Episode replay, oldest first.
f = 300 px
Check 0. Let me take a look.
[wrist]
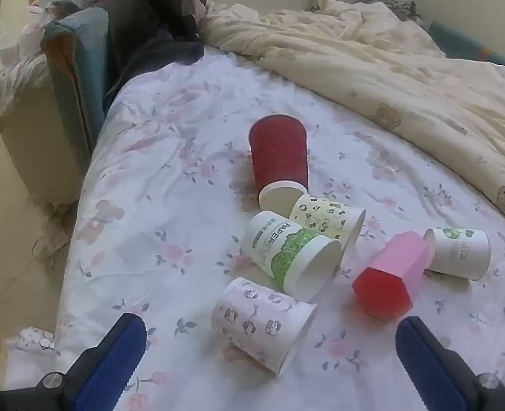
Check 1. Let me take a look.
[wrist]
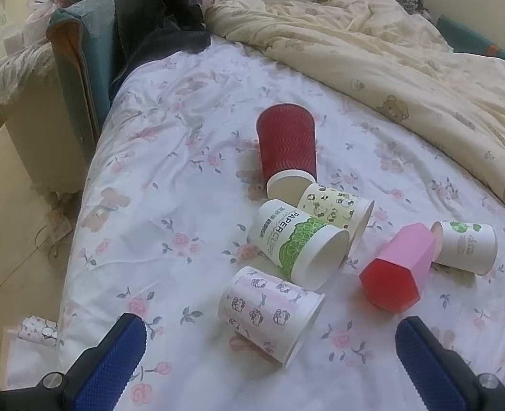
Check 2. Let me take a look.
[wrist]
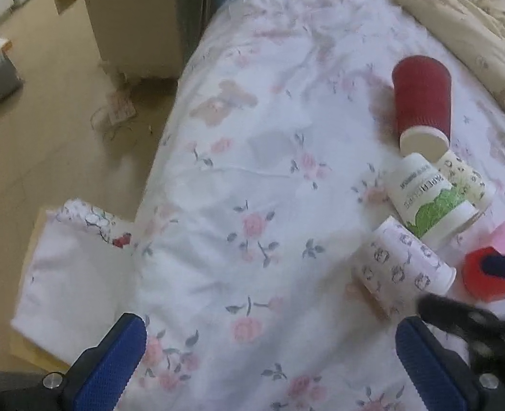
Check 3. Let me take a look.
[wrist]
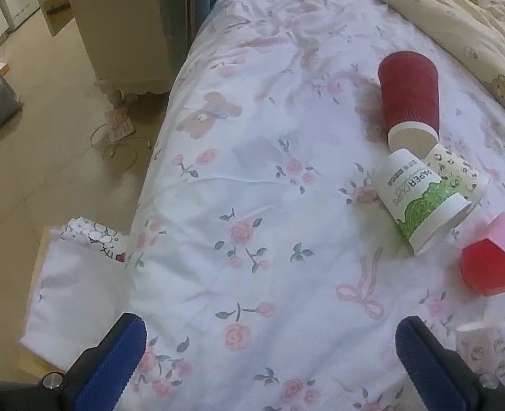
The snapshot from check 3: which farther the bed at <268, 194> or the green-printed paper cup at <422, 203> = the bed
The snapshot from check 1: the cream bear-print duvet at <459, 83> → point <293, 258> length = 81 centimetres
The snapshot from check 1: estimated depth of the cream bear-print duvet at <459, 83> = 66 centimetres
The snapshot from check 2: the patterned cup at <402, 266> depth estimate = 19 centimetres
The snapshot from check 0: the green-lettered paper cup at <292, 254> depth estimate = 26 centimetres
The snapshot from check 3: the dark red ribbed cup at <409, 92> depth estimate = 29 centimetres
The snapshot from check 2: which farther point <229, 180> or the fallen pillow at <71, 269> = the fallen pillow at <71, 269>
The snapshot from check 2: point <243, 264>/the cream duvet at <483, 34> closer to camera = point <243, 264>
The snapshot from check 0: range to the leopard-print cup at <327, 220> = 30 centimetres
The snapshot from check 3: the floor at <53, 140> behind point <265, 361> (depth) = 71 centimetres
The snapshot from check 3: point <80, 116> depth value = 95 centimetres
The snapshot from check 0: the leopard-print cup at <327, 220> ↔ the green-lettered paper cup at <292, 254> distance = 7 centimetres
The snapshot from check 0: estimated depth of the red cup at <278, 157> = 37 centimetres
